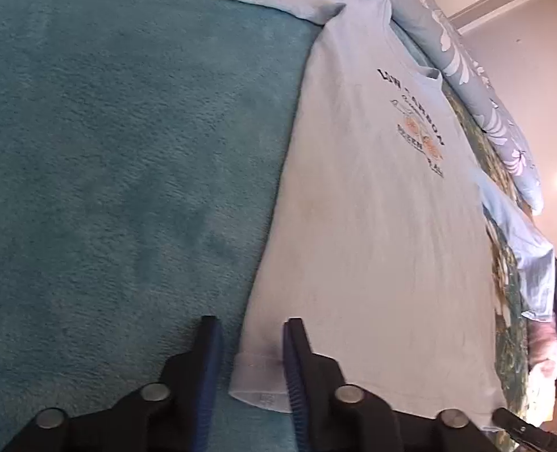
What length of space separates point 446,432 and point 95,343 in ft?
0.331

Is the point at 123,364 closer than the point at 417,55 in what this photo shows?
Yes

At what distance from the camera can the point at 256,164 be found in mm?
173

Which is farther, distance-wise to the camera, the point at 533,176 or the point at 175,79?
the point at 533,176

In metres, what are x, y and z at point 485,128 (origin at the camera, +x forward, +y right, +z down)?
(0.742, 0.522, -0.244)

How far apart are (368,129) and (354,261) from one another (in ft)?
0.396

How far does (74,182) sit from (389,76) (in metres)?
0.340

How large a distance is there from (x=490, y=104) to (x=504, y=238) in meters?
0.375

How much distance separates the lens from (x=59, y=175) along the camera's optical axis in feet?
0.334

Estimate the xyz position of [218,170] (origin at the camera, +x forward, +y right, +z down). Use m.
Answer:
(0.155, -0.027, -0.025)

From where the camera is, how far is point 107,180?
0.376 feet

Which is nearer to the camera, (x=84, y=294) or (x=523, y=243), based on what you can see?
(x=84, y=294)

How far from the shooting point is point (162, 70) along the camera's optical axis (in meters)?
0.150

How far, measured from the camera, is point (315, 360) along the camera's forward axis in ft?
0.304

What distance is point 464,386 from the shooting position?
0.823ft

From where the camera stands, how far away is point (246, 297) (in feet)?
0.466

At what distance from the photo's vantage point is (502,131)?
0.763 metres

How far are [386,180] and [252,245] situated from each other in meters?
0.142

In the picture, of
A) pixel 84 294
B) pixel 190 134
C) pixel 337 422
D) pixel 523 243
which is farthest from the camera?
pixel 523 243

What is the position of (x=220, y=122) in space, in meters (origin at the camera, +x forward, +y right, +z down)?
(0.165, -0.028, -0.051)

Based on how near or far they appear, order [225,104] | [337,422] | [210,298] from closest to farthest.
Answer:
[337,422] → [210,298] → [225,104]

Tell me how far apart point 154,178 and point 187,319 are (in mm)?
56

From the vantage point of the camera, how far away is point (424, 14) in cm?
52.5
